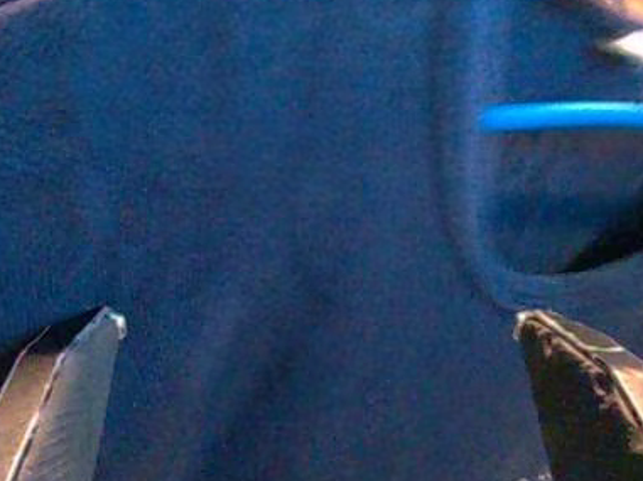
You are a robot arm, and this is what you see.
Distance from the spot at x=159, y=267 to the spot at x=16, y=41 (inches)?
1.9
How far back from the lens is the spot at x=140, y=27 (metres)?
0.094
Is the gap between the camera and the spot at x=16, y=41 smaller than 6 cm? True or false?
false
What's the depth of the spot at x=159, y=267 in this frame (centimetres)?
11.8
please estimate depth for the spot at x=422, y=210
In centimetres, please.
14.4
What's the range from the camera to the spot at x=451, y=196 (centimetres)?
14.4
